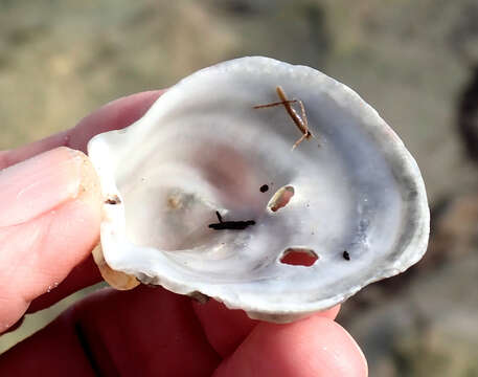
Q1. Which is at less depth: the point at <180, 165> or the point at <235, 293>?
A1. point at <235, 293>

Q2. Can you estimate how far the oyster shell seen at <232, 179> is from the point at <309, 271>? Give it in mm. Just the number.
A2. 28

Q3. Along the viewing direction, how far away is the oyster shell? Give it in mm. Just the number.
A3. 165

